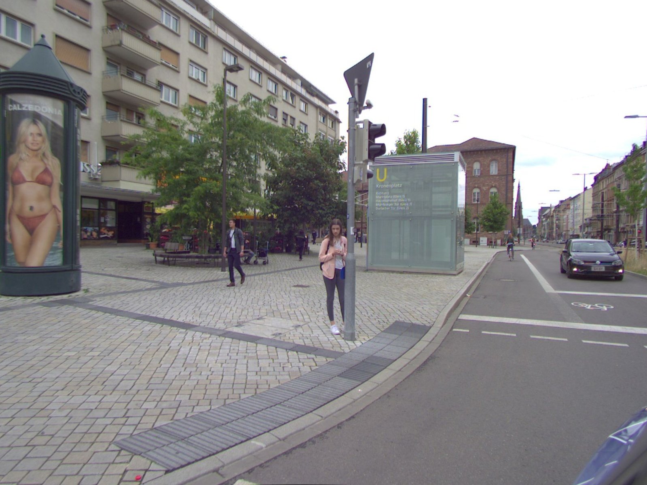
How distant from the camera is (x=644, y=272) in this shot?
53.3 ft

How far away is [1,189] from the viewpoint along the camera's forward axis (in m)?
7.88

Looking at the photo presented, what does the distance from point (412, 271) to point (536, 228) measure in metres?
68.6

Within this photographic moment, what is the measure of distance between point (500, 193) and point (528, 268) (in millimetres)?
57228

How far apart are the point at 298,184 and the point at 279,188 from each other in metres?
3.46

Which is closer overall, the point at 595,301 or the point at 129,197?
the point at 595,301

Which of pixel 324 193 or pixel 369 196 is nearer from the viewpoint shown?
pixel 369 196

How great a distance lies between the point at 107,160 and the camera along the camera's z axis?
2435 cm

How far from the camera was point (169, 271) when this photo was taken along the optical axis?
43.5 ft

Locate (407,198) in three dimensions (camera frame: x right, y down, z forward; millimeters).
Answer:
(3195, -1610, 15517)

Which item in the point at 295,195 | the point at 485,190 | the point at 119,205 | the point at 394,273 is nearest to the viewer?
the point at 394,273

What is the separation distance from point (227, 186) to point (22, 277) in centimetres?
811

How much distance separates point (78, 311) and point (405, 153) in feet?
40.4

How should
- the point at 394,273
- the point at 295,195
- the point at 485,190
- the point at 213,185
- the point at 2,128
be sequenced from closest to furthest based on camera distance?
the point at 2,128 < the point at 213,185 < the point at 394,273 < the point at 295,195 < the point at 485,190

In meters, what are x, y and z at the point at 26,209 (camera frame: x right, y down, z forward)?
(-6.06, -0.65, 7.83)

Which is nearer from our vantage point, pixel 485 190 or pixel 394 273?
pixel 394 273

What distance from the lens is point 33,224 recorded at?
7.86 m

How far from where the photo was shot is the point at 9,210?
7799 mm

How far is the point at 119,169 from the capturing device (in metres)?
24.4

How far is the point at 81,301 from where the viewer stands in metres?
7.58

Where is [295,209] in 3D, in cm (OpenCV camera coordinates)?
(-176, -197, 2472)

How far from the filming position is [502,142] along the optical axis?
72.3 metres

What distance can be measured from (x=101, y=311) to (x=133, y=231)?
2670 cm
